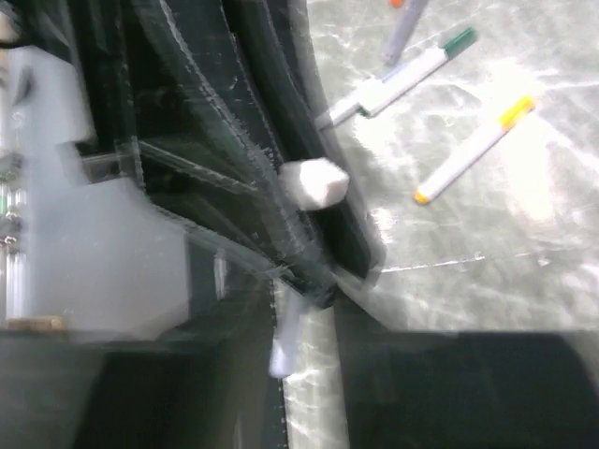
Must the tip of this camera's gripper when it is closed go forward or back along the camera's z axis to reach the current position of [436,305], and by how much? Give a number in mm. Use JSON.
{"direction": "forward", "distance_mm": 178}

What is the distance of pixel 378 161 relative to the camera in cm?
36.5

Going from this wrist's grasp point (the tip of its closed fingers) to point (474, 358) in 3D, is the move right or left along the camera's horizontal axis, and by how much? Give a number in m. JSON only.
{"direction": "right", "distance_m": 0.020}

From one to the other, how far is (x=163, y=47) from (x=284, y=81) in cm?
3.5

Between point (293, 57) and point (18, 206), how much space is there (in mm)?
756

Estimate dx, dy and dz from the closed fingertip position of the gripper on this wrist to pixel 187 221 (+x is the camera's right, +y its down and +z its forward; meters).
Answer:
(-0.037, -0.019, -0.020)

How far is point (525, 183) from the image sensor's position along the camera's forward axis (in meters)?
0.305

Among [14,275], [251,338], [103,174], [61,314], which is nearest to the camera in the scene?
[251,338]

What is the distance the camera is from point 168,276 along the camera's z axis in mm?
471

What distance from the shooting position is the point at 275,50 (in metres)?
0.108

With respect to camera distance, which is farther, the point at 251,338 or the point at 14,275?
the point at 14,275

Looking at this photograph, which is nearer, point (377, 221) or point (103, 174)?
point (103, 174)

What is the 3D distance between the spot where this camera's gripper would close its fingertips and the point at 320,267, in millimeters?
43

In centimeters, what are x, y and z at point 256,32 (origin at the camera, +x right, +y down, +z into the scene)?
(-1.4, -5.5, 10.5)

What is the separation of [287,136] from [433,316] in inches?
10.80

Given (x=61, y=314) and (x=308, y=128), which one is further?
(x=61, y=314)

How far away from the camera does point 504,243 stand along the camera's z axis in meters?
0.308

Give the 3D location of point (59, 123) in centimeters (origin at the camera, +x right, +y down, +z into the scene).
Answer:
(-42.7, -17.2, 63.0)

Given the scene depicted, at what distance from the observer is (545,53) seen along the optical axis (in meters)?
0.308

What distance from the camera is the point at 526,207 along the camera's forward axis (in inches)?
11.94

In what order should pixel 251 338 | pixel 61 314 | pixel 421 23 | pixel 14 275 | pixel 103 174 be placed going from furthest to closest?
pixel 14 275, pixel 61 314, pixel 421 23, pixel 103 174, pixel 251 338

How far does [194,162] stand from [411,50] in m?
0.318

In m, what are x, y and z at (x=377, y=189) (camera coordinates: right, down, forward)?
(0.070, -0.033, 0.362)

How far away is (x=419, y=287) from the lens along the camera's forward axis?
0.335 metres

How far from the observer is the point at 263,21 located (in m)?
0.107

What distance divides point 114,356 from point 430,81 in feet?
1.226

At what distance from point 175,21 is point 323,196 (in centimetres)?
5.9
